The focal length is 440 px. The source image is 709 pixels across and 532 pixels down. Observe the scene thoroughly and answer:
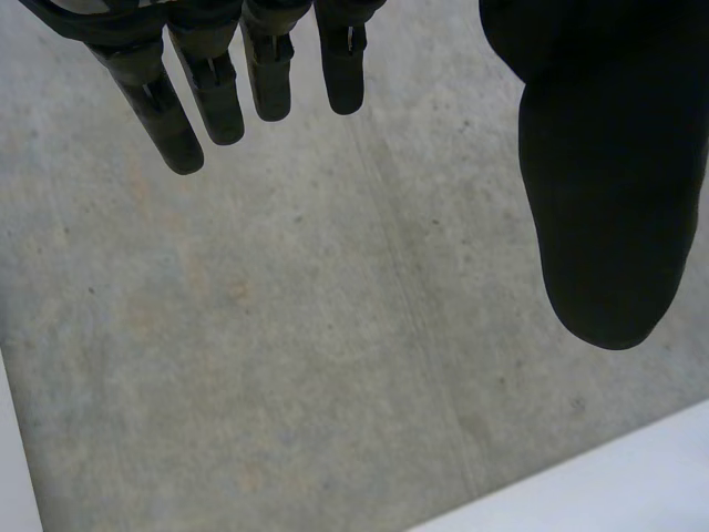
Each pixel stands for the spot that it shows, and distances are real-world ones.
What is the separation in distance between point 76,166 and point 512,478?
800mm

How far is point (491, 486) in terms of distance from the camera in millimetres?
661

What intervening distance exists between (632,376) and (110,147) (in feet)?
2.962

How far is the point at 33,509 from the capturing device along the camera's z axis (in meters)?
0.556

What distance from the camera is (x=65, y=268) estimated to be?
1.981ft

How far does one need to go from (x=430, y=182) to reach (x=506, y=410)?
38.4 centimetres

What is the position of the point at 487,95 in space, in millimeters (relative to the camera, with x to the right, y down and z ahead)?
(229, -301, 749)

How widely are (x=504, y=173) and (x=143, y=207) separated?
0.576 m

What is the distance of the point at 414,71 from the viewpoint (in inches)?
28.82

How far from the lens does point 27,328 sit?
0.587 metres

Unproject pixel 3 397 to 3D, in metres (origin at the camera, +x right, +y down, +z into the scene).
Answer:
(-0.461, 0.168, 0.566)

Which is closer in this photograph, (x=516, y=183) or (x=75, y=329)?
(x=75, y=329)

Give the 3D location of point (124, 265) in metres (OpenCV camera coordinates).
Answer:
(-0.330, -0.006, 0.617)

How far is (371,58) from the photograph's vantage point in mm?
721

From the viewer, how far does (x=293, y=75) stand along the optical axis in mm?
693

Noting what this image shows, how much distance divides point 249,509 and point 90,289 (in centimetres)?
38.0

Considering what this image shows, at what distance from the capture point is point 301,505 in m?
0.613

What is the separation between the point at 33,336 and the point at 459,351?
1.999 ft

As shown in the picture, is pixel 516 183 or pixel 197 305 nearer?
pixel 197 305

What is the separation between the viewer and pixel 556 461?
2.240ft
